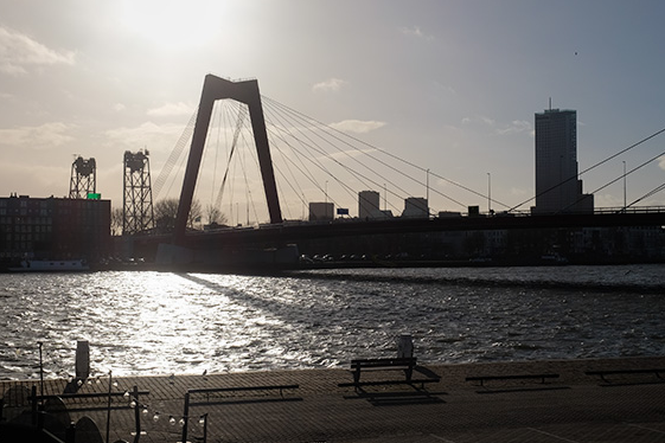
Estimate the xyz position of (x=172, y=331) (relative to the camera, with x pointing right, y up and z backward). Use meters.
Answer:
(-9.02, -6.19, -44.74)

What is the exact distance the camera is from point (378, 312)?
5620 centimetres

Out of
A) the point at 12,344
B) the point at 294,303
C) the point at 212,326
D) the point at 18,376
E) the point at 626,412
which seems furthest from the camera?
the point at 294,303

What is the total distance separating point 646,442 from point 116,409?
1056 centimetres

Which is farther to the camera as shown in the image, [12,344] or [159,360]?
[12,344]

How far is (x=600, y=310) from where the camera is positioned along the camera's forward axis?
55.9 meters

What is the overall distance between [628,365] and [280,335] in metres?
21.5

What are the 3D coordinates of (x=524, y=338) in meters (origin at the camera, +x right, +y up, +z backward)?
(9.64, -5.87, -39.25)

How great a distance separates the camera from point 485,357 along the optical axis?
3232cm

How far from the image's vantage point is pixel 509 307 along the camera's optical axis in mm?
59239

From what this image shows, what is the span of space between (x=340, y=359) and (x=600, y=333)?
16669 mm

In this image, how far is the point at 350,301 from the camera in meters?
66.4

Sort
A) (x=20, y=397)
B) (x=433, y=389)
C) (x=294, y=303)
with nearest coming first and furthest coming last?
(x=20, y=397) < (x=433, y=389) < (x=294, y=303)

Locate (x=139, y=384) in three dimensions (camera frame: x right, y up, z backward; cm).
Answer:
(-494, -417, -2030)

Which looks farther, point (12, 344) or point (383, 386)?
point (12, 344)

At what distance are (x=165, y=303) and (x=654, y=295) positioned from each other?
43.9 meters

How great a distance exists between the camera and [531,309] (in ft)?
186

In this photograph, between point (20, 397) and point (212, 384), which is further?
point (212, 384)

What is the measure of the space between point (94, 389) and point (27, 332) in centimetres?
2640

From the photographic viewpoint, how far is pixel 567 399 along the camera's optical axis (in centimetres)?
1818

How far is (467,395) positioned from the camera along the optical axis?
18.9 metres

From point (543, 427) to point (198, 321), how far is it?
37.3 metres

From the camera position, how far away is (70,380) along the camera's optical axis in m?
20.7
